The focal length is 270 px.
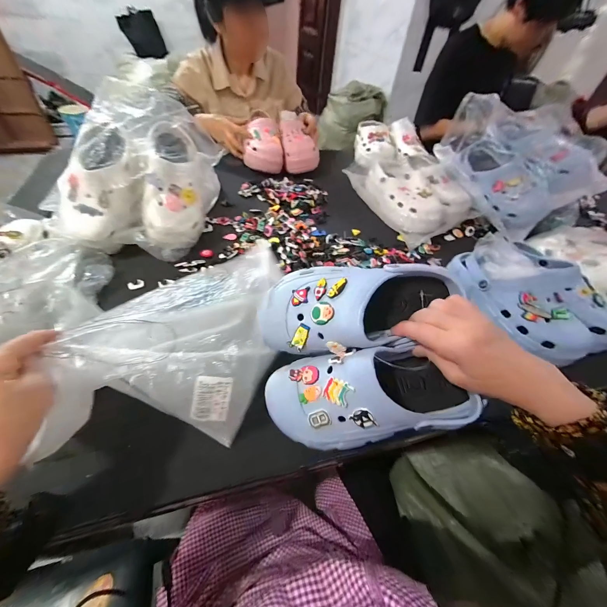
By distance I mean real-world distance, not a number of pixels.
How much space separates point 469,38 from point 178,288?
156.5 cm

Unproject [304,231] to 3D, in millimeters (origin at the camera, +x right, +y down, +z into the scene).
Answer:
(1, -177, 667)

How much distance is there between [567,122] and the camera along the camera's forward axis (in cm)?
162.1

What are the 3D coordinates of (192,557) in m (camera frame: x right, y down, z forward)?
(-0.183, 0.420, 0.446)

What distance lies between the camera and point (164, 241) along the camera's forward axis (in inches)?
20.69

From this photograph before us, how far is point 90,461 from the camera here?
33.2 centimetres

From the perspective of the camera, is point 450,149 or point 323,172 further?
point 323,172

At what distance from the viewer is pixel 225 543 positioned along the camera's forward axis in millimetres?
479

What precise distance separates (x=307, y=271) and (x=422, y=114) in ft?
4.624

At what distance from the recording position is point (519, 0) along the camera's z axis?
98.3 cm

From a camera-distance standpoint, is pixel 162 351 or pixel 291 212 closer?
pixel 162 351

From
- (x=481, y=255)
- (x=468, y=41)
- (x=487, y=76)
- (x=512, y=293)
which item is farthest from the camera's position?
(x=487, y=76)

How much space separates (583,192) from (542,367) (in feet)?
2.099

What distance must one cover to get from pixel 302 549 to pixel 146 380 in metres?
0.385

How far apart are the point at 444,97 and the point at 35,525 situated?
5.824ft

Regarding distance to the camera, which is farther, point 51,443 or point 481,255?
point 481,255

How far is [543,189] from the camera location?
618 mm

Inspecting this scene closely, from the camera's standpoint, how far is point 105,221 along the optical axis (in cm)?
51.5

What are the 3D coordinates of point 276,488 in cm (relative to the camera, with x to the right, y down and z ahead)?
(-5.5, 37.8, 55.2)

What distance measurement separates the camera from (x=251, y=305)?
1.075 feet

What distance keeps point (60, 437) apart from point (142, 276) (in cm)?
32.4

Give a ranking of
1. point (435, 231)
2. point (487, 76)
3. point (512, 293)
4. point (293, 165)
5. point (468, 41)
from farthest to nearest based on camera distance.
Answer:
1. point (487, 76)
2. point (468, 41)
3. point (293, 165)
4. point (435, 231)
5. point (512, 293)

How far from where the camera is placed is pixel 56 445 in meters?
0.271
